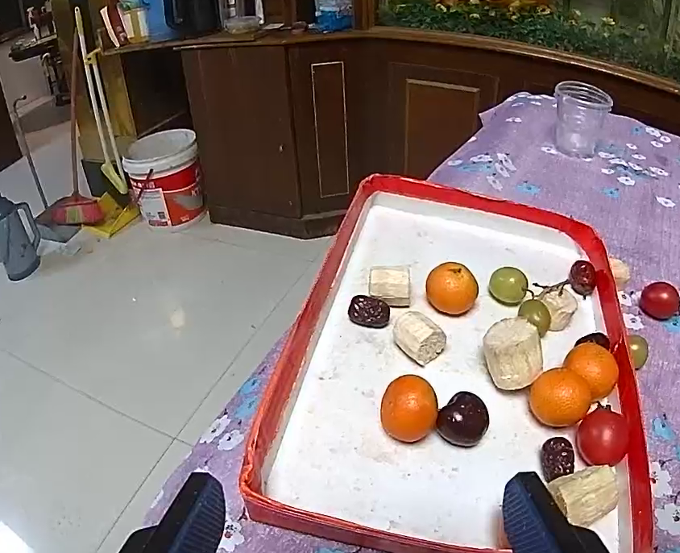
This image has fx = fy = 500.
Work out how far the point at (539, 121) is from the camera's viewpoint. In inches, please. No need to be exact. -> Approximately 26 inches.
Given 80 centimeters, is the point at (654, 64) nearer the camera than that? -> No.
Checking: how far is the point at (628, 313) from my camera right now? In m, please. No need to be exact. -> Approximately 0.35 meters.
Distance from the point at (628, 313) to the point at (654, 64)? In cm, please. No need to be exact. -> Approximately 123 centimeters.
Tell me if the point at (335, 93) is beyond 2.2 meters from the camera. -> No.
